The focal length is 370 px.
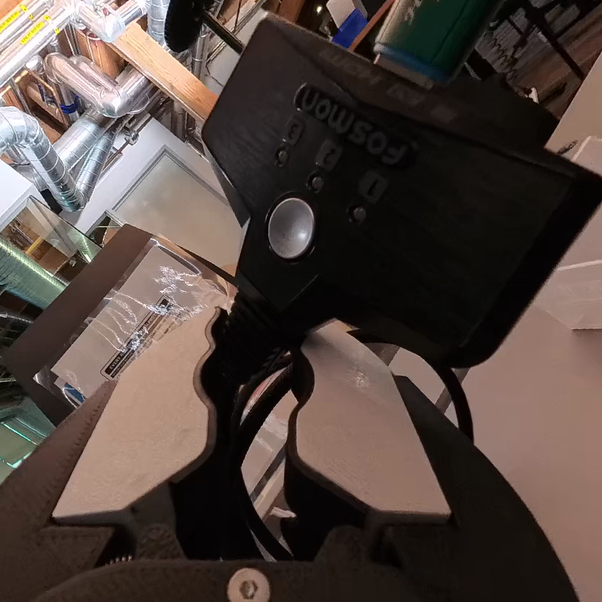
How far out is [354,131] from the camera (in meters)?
0.082

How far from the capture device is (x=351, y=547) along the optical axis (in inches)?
2.18

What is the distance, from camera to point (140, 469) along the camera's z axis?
6.4 cm

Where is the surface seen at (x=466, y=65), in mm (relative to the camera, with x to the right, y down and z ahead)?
(1114, -1595, 2894)

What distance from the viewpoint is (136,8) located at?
2.597 meters

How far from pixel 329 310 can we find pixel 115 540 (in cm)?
6.4

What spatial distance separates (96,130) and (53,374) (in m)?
3.491

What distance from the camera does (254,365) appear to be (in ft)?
0.363

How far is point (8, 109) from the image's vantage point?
224.7cm

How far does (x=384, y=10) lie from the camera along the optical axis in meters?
2.126

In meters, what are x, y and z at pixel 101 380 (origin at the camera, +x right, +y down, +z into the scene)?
(-0.247, 0.101, 0.419)

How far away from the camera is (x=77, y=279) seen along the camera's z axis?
1.809 ft

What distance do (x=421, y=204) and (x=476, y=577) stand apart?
63 mm

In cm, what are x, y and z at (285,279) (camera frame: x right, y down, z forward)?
(-0.5, -0.4, 9.4)

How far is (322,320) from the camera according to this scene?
0.312 ft
